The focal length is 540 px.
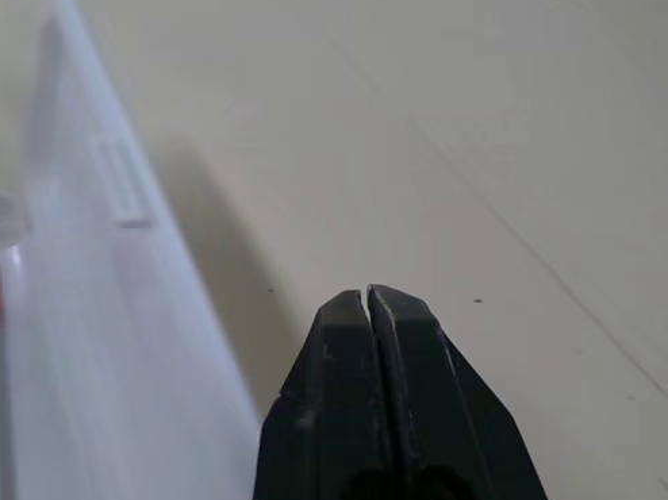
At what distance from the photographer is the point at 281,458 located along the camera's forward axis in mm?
60

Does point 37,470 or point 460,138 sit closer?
point 37,470

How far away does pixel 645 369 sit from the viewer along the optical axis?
20.5 centimetres

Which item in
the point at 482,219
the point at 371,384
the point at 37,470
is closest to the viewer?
the point at 371,384

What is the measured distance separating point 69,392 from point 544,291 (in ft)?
0.61

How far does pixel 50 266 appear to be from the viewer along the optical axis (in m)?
0.20

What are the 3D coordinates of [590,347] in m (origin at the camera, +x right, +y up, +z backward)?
(0.099, -0.038, -0.209)

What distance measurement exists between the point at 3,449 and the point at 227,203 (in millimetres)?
125

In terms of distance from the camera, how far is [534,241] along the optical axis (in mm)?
235

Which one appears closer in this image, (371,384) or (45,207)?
(371,384)

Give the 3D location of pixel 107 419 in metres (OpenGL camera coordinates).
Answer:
(-0.076, -0.057, -0.176)

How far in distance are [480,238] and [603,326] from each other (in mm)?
59

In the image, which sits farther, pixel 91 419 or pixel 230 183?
pixel 230 183

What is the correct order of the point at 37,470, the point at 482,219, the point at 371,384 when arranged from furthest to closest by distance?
1. the point at 482,219
2. the point at 37,470
3. the point at 371,384

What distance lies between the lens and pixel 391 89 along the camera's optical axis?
0.28 metres

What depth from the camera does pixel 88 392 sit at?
0.593 feet

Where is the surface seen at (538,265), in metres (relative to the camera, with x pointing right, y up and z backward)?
(0.087, -0.007, -0.228)

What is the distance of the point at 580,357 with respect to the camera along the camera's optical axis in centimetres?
20.7

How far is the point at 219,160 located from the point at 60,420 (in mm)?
130

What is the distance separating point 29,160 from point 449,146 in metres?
0.20

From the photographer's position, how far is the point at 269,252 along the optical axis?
0.22 metres

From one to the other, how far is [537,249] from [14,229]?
22.2 cm

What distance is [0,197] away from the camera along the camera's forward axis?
0.22 meters
